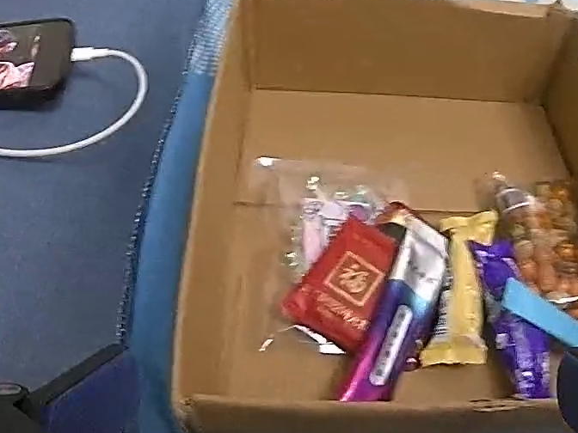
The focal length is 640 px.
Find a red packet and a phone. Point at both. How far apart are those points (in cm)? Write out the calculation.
Red packet: pixel (335, 299), depth: about 39.3 cm
Phone: pixel (15, 63), depth: about 35.2 cm
Gap across the image: about 24.7 cm
Depth gap = 39.3 - 35.2 = 4.1 cm
Total distance = sqrt(gap across the image^2 + depth gap^2) = sqrt(24.7^2 + 4.1^2) = 25.0 cm
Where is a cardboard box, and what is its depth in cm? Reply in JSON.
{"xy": [430, 94], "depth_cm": 56.3}
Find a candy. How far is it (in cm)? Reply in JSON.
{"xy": [454, 342], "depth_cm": 38.6}
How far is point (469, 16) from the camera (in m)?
0.50
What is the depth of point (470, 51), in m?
0.53
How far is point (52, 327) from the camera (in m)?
0.31
